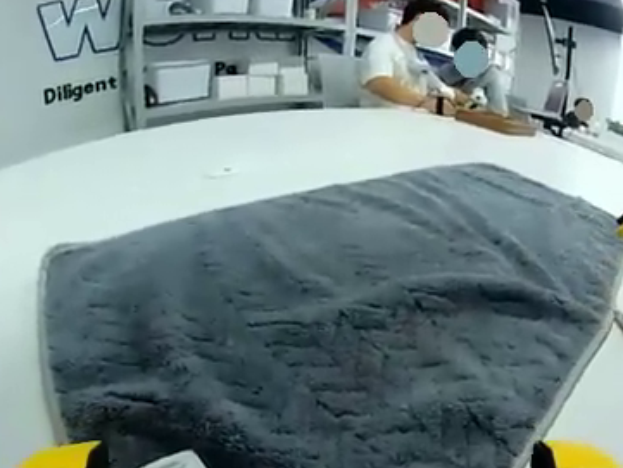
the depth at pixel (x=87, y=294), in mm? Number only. 226
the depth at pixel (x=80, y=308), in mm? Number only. 212
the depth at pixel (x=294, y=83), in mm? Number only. 2677
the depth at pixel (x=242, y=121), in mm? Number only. 983
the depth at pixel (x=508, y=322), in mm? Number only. 219
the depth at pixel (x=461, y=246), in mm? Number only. 316
